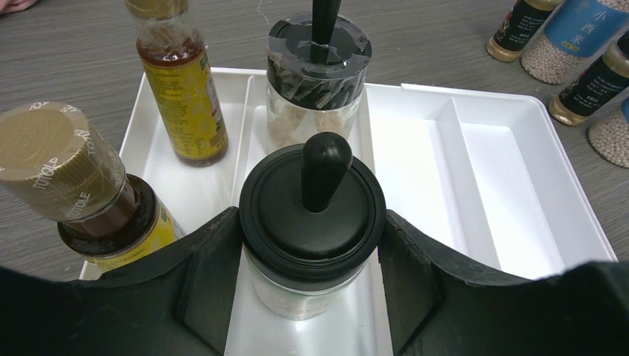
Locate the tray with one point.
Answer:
(482, 170)

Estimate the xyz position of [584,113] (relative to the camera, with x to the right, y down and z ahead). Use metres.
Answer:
(0.275, -0.068, 0.323)

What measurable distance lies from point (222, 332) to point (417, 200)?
0.195m

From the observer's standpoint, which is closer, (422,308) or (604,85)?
(422,308)

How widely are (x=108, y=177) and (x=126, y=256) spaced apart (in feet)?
0.138

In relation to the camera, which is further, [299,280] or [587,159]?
[587,159]

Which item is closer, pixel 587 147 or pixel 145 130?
pixel 145 130

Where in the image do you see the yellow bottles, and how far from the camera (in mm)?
(185,96), 197 mm

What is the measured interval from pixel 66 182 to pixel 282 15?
35.3 centimetres

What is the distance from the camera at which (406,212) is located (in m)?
0.259

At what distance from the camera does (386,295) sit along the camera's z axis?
12.5 cm

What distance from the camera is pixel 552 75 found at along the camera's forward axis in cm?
36.2

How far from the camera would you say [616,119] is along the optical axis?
12.01 inches

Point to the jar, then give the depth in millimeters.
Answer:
[311,196], 116 millimeters

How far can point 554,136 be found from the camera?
10.74 inches

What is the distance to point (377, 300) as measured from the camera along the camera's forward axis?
0.220 meters

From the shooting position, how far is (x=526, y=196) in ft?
0.929

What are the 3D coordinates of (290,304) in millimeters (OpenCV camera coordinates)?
(-12, 62, 159)

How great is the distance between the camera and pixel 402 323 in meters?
0.104

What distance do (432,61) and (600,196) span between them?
213 millimetres
